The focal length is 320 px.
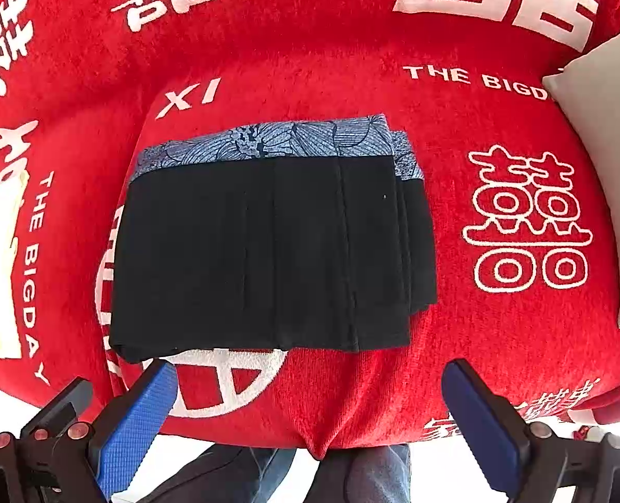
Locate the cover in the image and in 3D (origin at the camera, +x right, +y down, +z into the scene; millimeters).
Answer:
(316, 48), at (9, -276, 370)

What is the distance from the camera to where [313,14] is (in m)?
0.32

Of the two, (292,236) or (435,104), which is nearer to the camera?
(292,236)

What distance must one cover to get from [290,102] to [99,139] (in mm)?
284

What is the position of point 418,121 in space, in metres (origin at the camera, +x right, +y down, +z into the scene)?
(0.123, -0.151, 0.331)

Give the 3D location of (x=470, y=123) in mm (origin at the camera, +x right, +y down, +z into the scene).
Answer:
(189, -155, 326)

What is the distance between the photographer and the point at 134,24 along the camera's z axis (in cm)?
28.9

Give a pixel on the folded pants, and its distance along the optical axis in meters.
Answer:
[264,250], 0.233 meters

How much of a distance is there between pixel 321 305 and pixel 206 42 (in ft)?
1.22

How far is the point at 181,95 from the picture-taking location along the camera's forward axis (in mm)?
390

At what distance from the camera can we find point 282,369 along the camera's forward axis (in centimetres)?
28.6

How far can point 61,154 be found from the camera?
379 mm

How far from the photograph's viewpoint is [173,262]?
0.23 metres

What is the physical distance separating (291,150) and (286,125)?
2.4 cm

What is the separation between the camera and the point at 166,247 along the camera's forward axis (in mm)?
232

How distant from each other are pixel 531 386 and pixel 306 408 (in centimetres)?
25.3

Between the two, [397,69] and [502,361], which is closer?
[502,361]

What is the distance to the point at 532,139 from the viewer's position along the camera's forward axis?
0.32 meters
